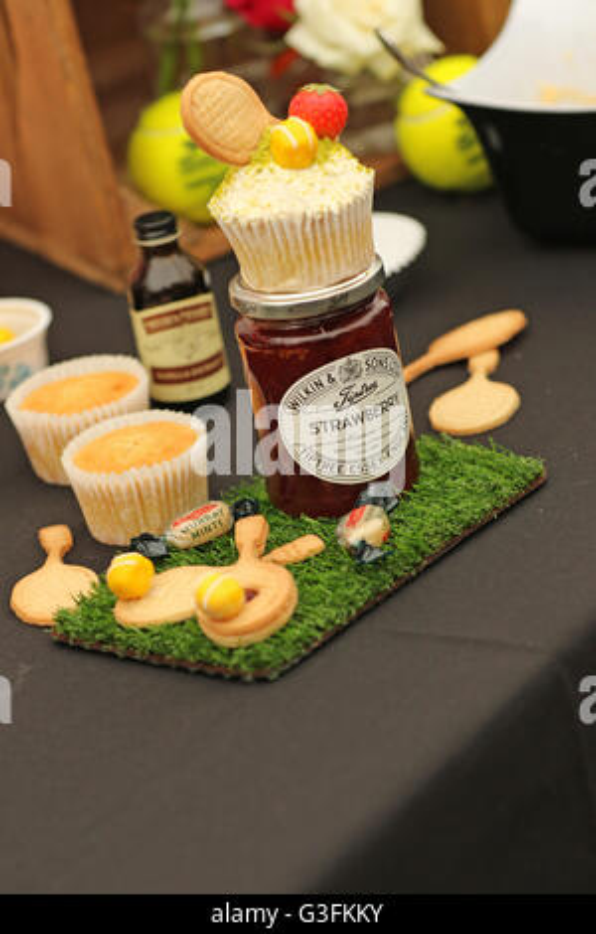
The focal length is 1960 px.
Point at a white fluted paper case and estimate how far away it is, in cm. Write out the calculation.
Location: (304, 247)
Endpoints: (239, 259), (372, 233)
Size in pixels = sqrt((372 - 239)^2 + (259 - 233)^2) = 136 px
True size ≈ 5.9 cm
Distance = focal length * true size / size in pixels = 1960 * 5.9 / 136 = 85.0 cm
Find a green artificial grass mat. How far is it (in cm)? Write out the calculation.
Location: (324, 575)
Endpoints: (66, 642), (543, 467)
Size in pixels = sqrt((543 - 66)^2 + (642 - 467)^2) = 508 px
True size ≈ 22.6 cm
Distance = focal length * true size / size in pixels = 1960 * 22.6 / 508 = 87.2 cm
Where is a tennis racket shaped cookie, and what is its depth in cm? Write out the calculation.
Location: (229, 591)
Endpoints: (122, 624), (322, 549)
Size in pixels = sqrt((322 - 122)^2 + (624 - 549)^2) = 214 px
True size ≈ 9.2 cm
Distance = focal length * true size / size in pixels = 1960 * 9.2 / 214 = 84.3 cm
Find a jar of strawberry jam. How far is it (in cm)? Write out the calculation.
Location: (326, 392)
Endpoints: (310, 293), (344, 511)
Size in pixels = sqrt((344 - 310)^2 + (511 - 293)^2) = 221 px
True size ≈ 9.9 cm
Distance = focal length * true size / size in pixels = 1960 * 9.9 / 221 = 87.8 cm
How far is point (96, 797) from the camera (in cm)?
78.1
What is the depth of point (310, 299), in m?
0.850
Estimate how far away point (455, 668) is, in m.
0.808
